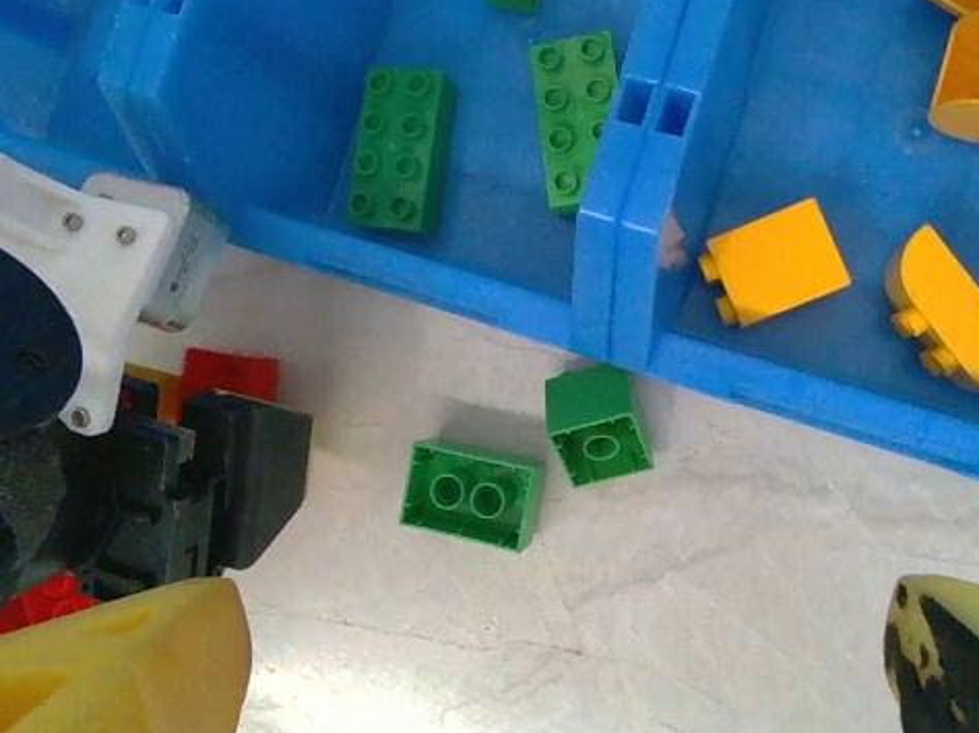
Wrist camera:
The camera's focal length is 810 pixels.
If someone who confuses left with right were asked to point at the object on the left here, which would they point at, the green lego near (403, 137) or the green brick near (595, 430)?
the green brick
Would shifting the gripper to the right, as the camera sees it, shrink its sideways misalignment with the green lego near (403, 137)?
no
